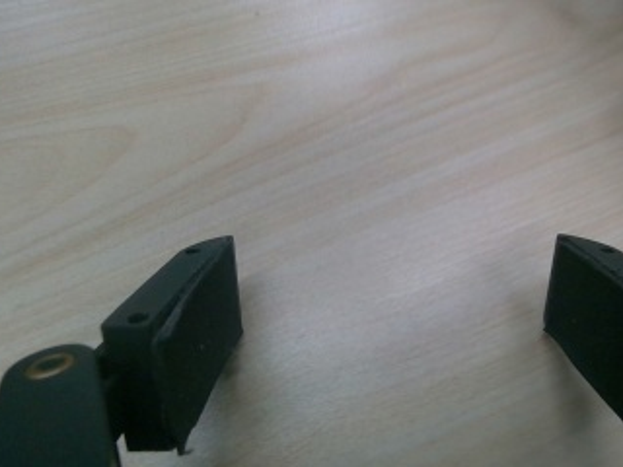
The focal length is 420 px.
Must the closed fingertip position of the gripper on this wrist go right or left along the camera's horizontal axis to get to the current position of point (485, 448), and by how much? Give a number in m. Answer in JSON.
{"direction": "right", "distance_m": 0.022}

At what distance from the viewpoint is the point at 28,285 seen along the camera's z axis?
4.74 inches

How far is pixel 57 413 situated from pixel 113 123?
0.112 m

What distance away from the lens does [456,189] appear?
0.424 ft

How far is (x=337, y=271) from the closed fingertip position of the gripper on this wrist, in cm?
1.6

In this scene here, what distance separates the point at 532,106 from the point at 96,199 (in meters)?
0.148

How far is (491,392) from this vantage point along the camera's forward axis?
102mm

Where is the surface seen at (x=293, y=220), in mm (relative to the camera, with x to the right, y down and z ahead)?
(-5, -4, 127)

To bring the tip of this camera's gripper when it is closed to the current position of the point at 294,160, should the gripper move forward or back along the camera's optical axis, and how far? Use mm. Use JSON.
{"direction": "forward", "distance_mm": 24}

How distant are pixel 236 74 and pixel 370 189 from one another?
6.7 cm

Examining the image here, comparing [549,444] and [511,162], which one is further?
[511,162]

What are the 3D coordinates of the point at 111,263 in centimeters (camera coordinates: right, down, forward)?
(-5.4, 0.8, 12.2)

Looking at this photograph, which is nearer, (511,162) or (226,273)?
(226,273)

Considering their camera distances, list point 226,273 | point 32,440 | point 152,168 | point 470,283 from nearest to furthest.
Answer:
point 32,440 → point 226,273 → point 470,283 → point 152,168

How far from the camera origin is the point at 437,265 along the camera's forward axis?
118 millimetres

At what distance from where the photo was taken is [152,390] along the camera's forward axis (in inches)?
2.58

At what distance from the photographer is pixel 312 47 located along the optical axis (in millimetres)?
161

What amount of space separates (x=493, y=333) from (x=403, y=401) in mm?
30

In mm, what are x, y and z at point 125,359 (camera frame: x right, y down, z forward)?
(-27, 19, 65)

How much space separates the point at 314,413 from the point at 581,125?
131 mm

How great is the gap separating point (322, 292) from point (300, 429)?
0.114 ft

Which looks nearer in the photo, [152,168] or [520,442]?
[520,442]

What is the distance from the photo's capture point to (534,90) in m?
0.148

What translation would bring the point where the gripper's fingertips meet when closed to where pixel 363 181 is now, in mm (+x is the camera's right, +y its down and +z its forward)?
(-4, -24, 20)

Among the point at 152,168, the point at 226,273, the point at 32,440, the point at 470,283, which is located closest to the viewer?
the point at 32,440

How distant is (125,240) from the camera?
0.125 metres

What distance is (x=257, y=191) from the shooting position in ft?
0.431
